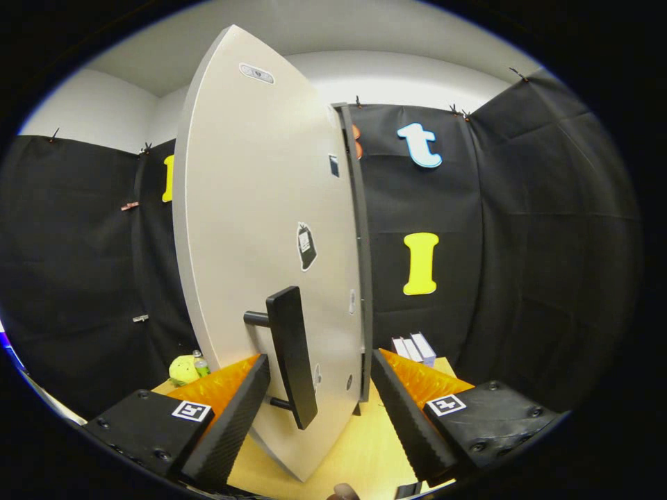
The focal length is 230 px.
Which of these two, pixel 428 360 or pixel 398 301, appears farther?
pixel 398 301

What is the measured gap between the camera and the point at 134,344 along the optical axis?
2.299ft

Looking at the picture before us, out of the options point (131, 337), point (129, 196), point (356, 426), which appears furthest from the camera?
point (129, 196)

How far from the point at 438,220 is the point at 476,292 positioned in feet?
1.434

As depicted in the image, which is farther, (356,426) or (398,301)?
(398,301)

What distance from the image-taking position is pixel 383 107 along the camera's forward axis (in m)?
0.920

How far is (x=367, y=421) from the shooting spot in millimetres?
453

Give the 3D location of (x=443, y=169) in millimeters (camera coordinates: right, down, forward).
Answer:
(515, -432, 908)

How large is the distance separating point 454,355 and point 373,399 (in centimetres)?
64.2

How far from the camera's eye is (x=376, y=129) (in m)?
0.925

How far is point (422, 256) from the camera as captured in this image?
93.7 centimetres

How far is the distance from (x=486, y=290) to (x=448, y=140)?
33.11 inches

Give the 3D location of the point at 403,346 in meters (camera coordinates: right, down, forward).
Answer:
(0.208, 0.316, 0.584)

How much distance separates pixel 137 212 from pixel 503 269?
5.956 feet

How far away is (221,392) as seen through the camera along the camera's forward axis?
0.270 feet

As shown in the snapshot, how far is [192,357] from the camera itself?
641 millimetres

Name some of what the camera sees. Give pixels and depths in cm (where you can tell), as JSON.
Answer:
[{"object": "shoe cabinet door", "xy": [256, 229]}, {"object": "yellow-green soft toy", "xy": [183, 369], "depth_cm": 57.3}]

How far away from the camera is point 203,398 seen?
2.81 inches
